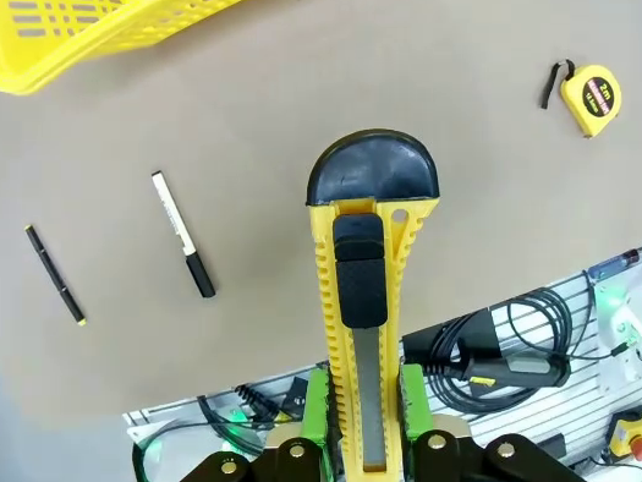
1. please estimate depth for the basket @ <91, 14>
about 29.8 cm
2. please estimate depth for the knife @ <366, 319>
about 13.0 cm
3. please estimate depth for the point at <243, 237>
about 43.6 cm
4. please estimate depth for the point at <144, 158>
about 41.4 cm
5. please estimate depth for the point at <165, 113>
about 39.9 cm
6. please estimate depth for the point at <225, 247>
about 44.0 cm
